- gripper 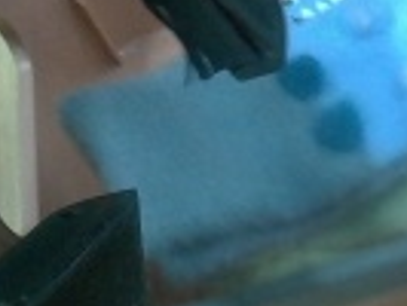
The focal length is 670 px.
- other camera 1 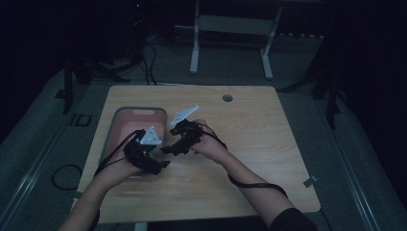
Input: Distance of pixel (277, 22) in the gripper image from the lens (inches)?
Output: That's 3.7 inches.
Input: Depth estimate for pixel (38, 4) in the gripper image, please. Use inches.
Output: Around 10.4 inches.
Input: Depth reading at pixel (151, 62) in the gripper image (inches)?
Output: The depth is 11.8 inches.
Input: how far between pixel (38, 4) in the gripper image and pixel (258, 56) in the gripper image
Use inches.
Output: ~7.2 inches
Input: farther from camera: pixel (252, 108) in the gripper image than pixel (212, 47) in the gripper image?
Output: yes
